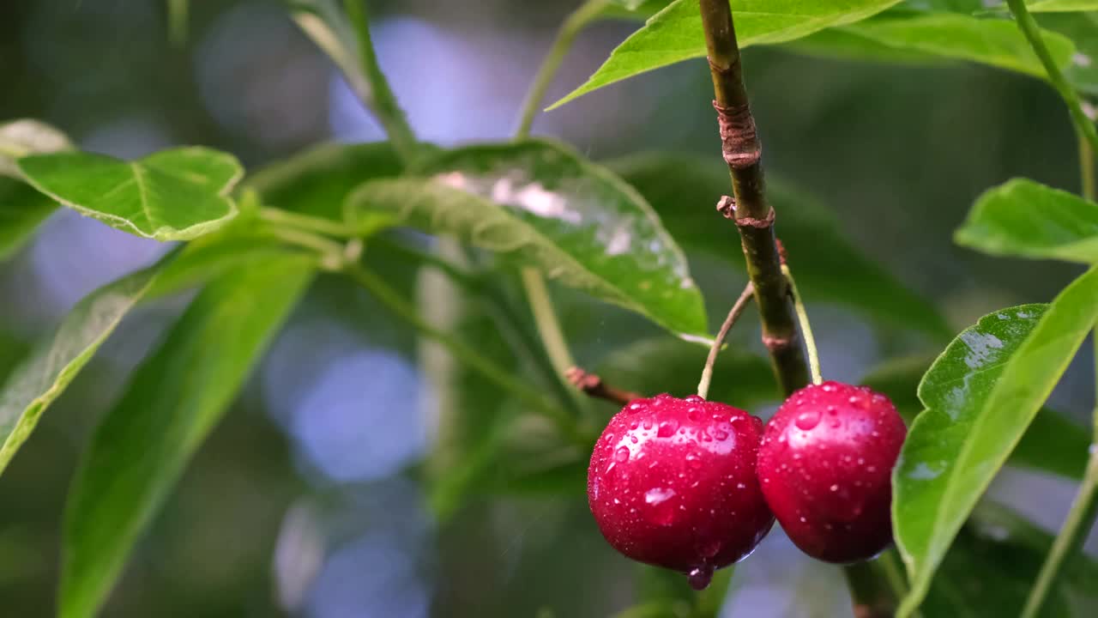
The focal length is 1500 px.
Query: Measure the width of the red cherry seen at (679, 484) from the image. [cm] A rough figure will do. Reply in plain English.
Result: Looks like 2 centimeters.
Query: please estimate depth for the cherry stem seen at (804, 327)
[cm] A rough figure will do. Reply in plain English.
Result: It's roughly 18 centimeters from the lens.
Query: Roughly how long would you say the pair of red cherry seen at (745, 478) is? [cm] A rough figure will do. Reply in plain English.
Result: Roughly 3 centimeters.
